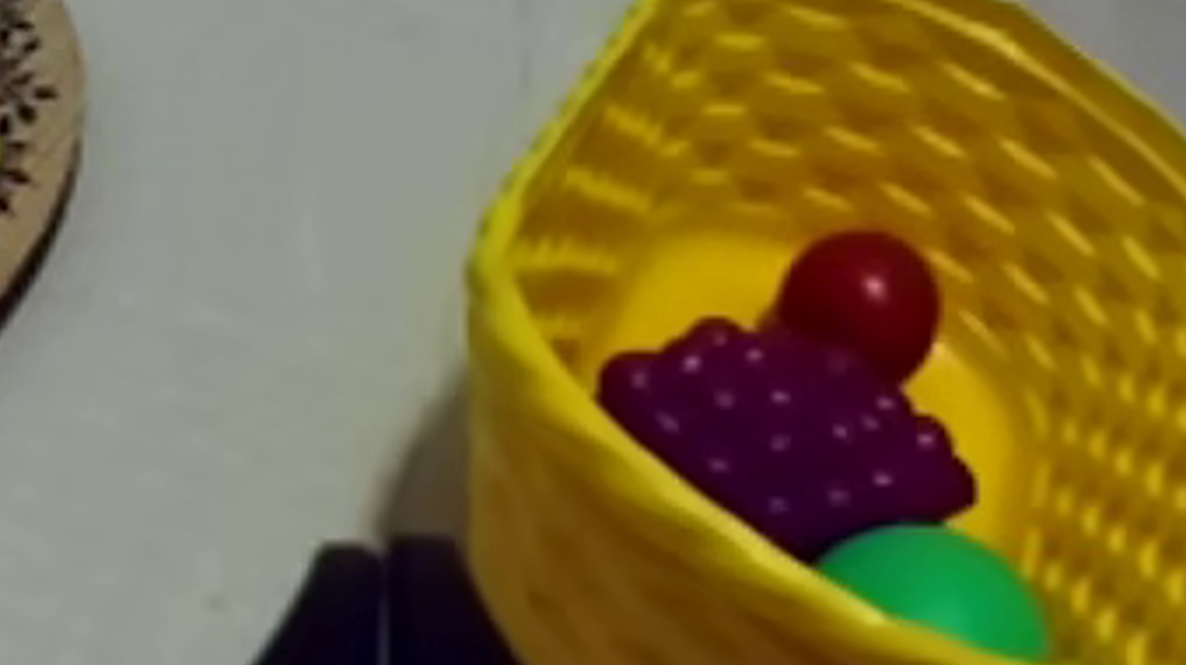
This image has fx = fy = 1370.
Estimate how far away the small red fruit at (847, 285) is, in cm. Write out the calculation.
Actual size: about 4.4 cm
Endpoints: (794, 259), (935, 329)
Apparent size = sqrt((935 - 794)^2 + (329 - 259)^2) = 157 px
Depth = focal length * actual size / apparent size = 1370 * 4.4 / 157 = 38.4 cm
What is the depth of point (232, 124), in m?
0.40
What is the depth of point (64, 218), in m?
0.36
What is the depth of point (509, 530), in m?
0.26
